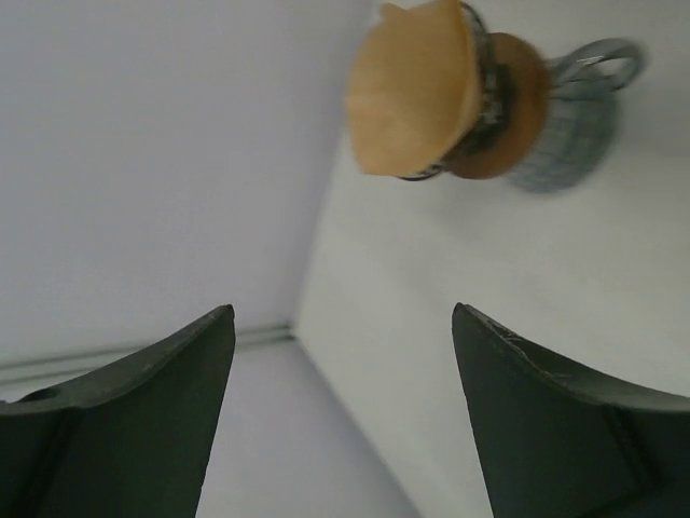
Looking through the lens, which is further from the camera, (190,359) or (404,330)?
(404,330)

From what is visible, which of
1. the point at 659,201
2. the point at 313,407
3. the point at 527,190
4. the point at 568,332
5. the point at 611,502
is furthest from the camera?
the point at 313,407

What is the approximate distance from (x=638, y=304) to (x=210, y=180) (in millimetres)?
507

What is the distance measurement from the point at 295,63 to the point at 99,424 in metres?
0.565

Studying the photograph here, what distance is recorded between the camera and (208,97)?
1.709 feet

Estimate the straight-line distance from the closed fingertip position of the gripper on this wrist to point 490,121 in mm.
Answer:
184

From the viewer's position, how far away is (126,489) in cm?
7.6

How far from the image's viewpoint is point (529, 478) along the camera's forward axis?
8.7 centimetres

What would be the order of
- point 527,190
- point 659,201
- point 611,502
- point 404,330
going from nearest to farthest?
point 611,502 < point 659,201 < point 527,190 < point 404,330

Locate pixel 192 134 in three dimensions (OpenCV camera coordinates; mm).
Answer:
(-199, -163, 535)

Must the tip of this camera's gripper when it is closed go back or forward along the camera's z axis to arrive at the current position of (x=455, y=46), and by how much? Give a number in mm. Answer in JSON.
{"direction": "forward", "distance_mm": 92}

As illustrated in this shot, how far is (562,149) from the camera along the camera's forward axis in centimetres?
30.9

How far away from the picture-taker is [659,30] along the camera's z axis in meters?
0.298

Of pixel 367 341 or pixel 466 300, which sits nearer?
pixel 466 300

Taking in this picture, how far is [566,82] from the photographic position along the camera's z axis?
11.20 inches

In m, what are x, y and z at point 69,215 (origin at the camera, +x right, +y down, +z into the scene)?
(-0.342, -0.058, 0.511)

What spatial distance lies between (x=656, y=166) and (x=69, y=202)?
1.951 ft

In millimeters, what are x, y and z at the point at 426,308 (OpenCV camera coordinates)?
(91, 54, 495)

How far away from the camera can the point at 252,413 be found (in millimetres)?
630

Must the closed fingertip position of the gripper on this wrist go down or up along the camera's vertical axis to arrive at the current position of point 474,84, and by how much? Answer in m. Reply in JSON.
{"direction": "up", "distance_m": 0.112}

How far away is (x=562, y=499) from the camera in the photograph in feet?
0.248

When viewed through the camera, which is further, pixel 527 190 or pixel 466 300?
pixel 466 300

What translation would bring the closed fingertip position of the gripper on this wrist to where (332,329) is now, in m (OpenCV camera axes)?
(-0.023, 0.087, 0.509)

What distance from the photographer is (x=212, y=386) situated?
0.123m

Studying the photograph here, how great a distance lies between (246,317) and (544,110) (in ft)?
1.962

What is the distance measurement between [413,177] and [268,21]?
36.7 cm

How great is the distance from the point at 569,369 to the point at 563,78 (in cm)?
25.8
